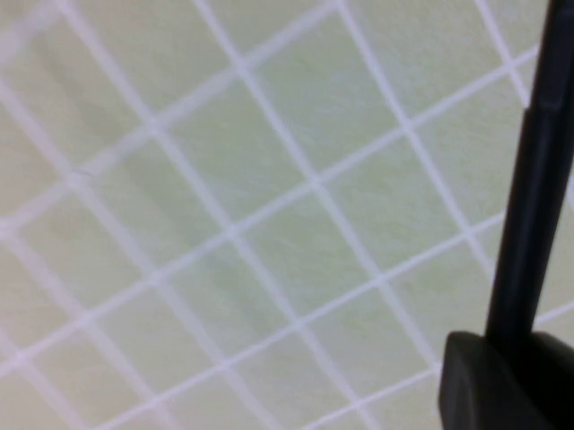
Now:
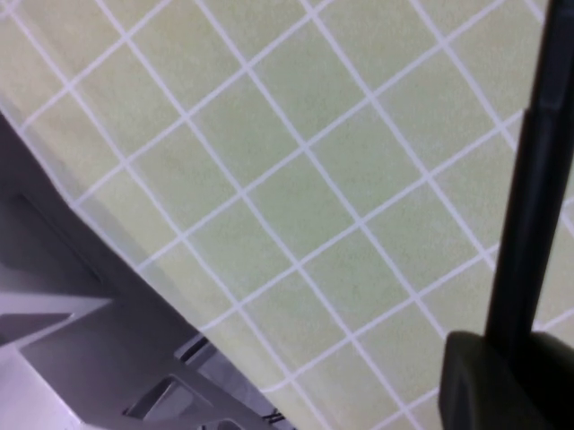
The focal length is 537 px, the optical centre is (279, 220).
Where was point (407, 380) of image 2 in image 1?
out of view
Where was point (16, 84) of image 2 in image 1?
out of view
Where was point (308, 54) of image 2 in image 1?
[133, 319]
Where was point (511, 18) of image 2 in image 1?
[340, 309]
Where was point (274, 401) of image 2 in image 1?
out of view
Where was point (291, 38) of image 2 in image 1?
[114, 305]
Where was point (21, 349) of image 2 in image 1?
out of view
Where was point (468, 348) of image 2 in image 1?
on the gripper
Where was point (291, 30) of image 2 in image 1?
[113, 298]
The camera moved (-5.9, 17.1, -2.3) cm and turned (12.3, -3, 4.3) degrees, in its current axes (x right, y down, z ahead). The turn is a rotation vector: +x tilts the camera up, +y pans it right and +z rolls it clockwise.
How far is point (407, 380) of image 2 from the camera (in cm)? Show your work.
Same point in image 1: out of view, so can't triangulate
Depth by eye ≈ 27.5 cm
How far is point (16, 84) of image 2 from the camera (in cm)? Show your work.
Same point in image 1: out of view, so can't triangulate
Depth by eye ≈ 25.5 cm
